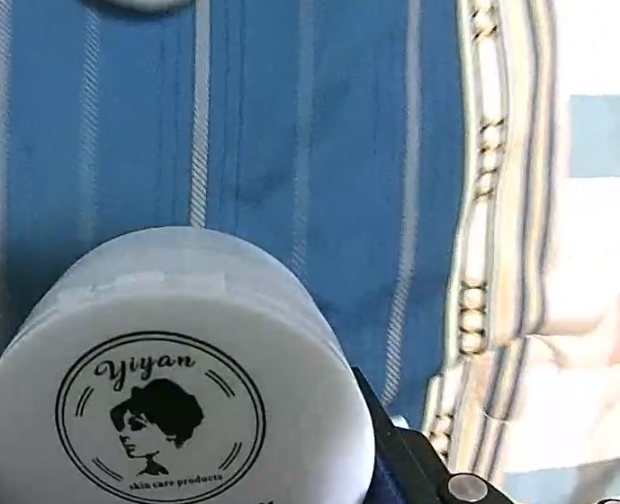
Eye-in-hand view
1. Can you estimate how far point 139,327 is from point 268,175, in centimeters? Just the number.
9.2
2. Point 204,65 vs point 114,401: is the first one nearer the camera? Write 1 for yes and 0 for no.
0
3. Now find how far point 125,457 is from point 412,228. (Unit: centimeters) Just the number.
11.3
